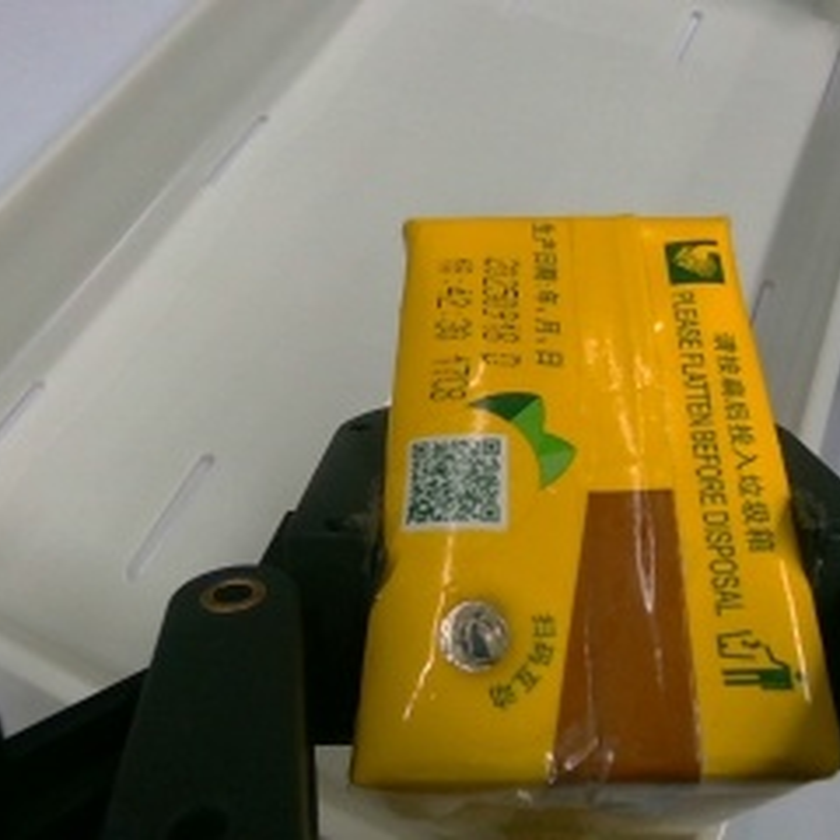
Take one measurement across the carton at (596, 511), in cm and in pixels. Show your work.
Actual size ≈ 4.2 cm
Endpoints: (386, 511), (789, 511)
Size in the image = 789 − 386 = 403 px
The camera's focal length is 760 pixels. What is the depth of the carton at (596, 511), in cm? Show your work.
Distance = focal length × actual size ÷ size in the image = 760 × 4.2 ÷ 403 = 7.9 cm
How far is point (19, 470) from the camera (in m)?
0.195
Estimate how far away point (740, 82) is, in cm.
26.5
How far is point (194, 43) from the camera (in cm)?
24.0
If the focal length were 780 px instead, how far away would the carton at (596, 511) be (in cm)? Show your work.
Distance = focal length × actual size ÷ size in the image = 780 × 4.2 ÷ 403 = 8.1 cm
